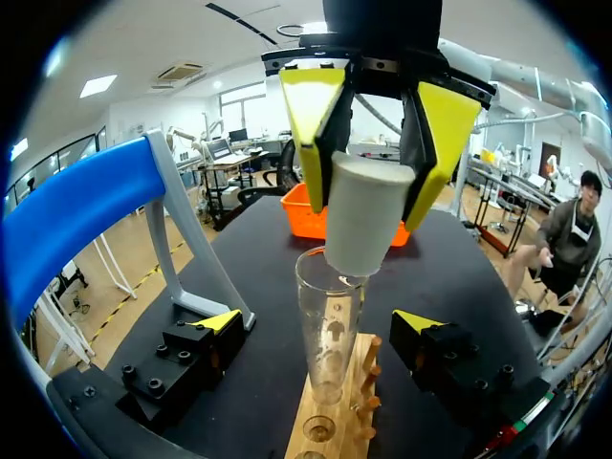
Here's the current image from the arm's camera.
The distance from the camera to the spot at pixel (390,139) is 437.6 cm.
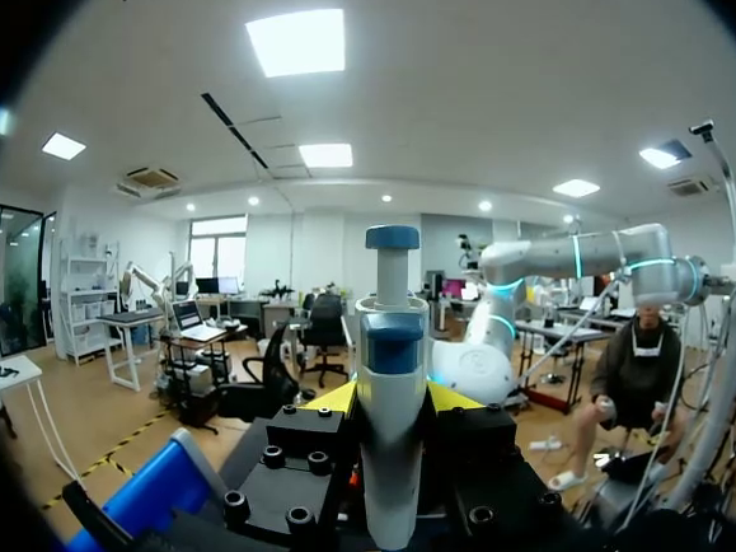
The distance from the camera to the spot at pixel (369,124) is 232.7 cm.
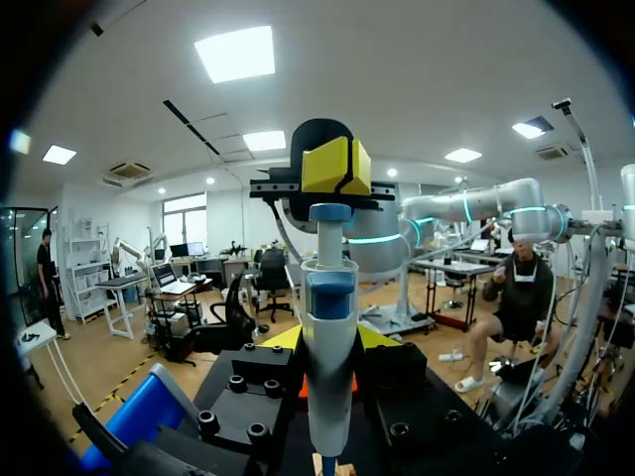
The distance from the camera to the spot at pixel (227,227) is 498.9 cm.
